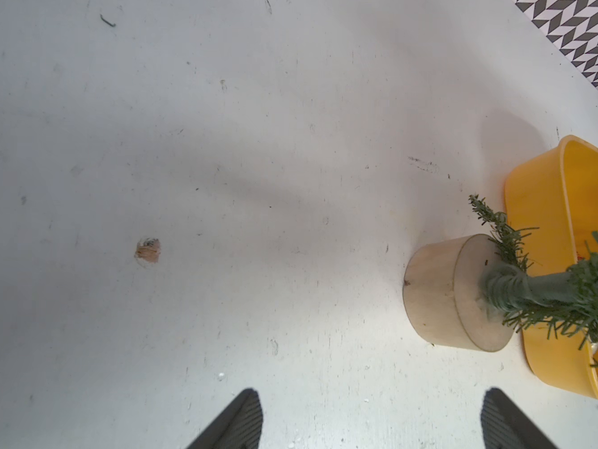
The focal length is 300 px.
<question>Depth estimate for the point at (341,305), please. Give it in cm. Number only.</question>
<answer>20.2</answer>
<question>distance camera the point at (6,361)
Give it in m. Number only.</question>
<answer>0.138</answer>
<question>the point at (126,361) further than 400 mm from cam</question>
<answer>no</answer>
